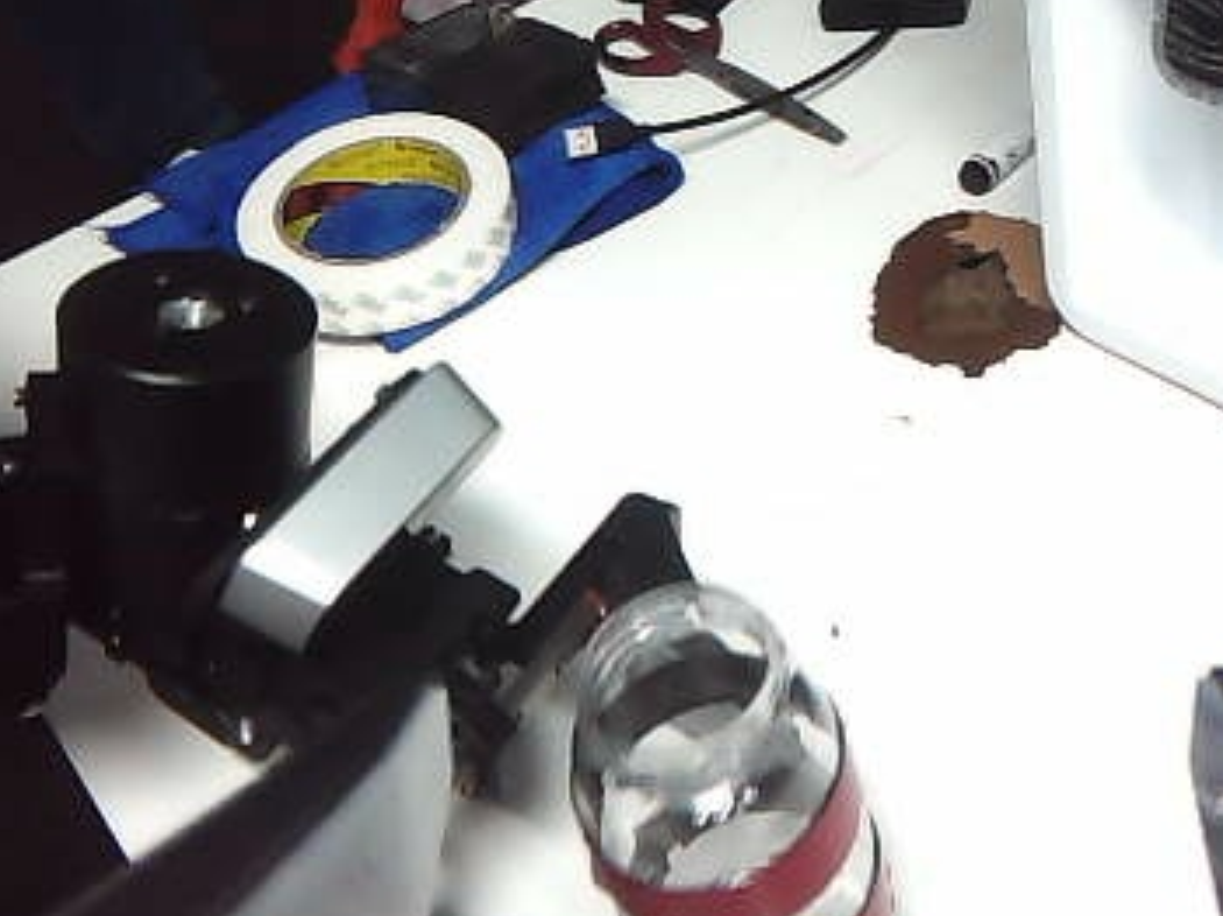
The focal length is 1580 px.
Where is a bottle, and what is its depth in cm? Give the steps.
Position in the image: (718, 788)
Edges: (599, 877), (857, 789)
Apparent span = √((857 - 599)² + (877 - 789)²) = 273 px
Physical span ≈ 6.3 cm
Depth = focal length · physical span / apparent span = 1580 · 6.3 / 273 = 36.5 cm
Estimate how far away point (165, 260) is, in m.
0.42
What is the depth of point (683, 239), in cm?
69.1
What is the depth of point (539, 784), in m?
0.48
